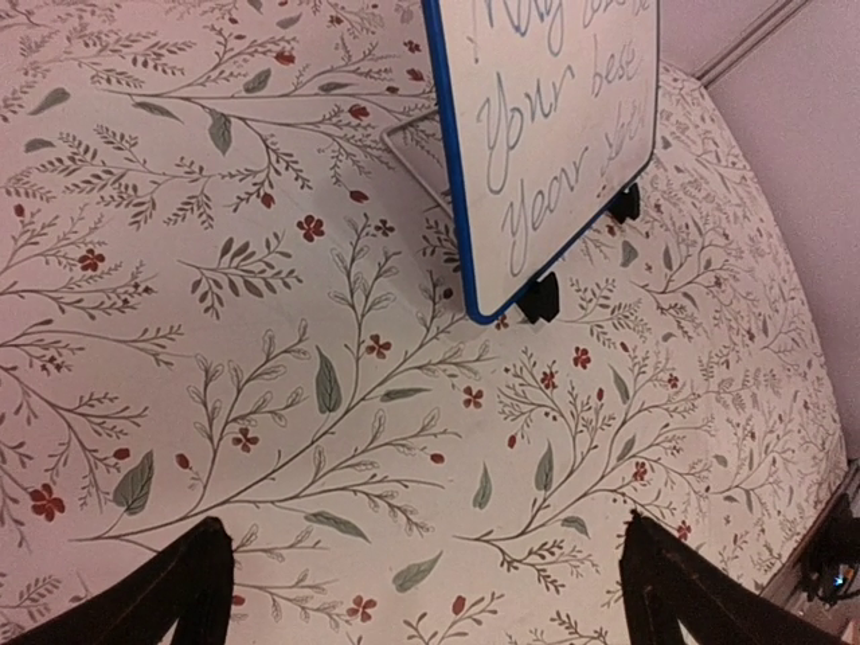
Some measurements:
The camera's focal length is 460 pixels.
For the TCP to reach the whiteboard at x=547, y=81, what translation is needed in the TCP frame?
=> 64 mm to the right, then 107 mm up, then 188 mm forward
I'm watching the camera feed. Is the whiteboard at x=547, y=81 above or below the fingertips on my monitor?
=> above
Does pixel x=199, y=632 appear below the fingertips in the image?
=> yes
